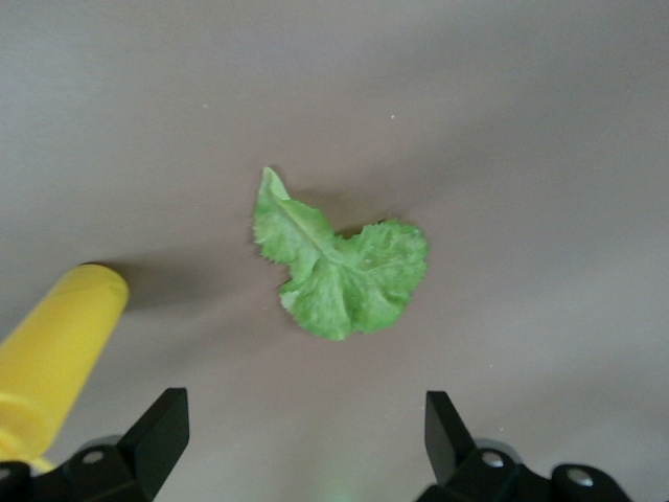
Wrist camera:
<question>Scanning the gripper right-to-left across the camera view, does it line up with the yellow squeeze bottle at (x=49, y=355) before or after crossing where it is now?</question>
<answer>after</answer>
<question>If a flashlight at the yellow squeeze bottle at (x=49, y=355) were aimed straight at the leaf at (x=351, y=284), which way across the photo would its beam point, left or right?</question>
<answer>right</answer>
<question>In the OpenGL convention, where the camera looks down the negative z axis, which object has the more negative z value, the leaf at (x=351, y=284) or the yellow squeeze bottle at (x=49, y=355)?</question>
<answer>the leaf</answer>
